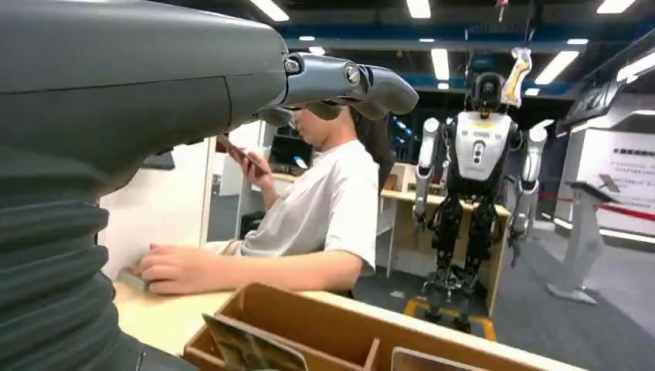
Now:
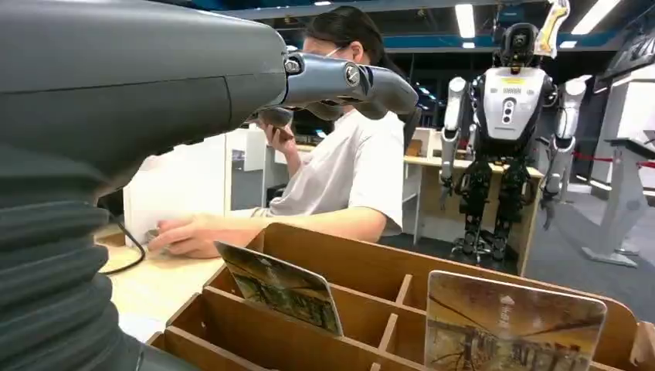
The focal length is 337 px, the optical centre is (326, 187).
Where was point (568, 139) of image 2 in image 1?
[532, 182]
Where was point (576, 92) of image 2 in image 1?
[539, 139]
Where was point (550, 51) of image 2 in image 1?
[515, 100]
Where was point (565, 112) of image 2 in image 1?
[529, 156]
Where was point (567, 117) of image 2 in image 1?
[531, 161]
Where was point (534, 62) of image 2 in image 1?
[501, 108]
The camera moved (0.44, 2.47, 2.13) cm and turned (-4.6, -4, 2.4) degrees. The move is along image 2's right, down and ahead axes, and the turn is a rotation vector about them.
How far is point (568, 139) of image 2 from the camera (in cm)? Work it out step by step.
In image 1: (532, 182)
Lens distortion: small
Without the rotation = (532, 182) rotated by (4.6, 4, -2.4) degrees = (566, 144)
Shift in y = 144 - 139 = 5 px, too small to triangulate
Estimated depth ≈ 168.8 cm
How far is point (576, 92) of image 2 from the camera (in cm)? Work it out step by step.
In image 1: (539, 139)
Lens distortion: small
Without the rotation = (539, 139) rotated by (4.6, 4, -2.4) degrees = (574, 98)
Shift in y = 98 - 92 = 6 px, too small to triangulate
Estimated depth ≈ 166.8 cm
